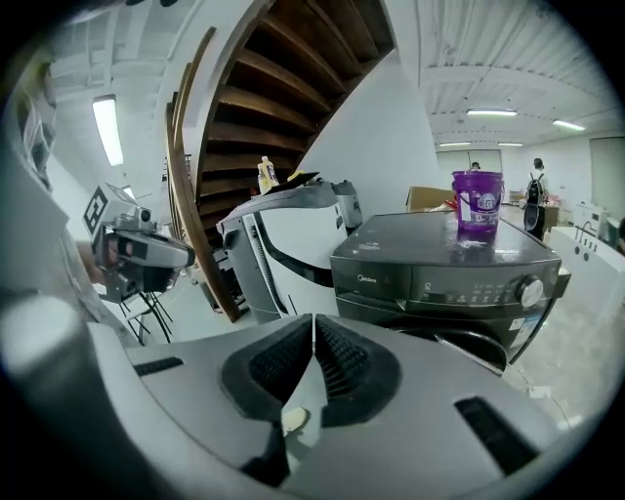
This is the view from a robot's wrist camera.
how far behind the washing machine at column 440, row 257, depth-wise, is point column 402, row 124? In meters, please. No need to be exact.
0.9
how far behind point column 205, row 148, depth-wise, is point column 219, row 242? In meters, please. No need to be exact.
0.9
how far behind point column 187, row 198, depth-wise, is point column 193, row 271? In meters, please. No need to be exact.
0.4
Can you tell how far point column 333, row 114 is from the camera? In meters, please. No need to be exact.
1.4
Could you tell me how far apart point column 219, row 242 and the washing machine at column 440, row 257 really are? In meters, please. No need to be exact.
2.1
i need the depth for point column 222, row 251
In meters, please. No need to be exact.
1.6
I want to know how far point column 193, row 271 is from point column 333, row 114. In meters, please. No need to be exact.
2.5
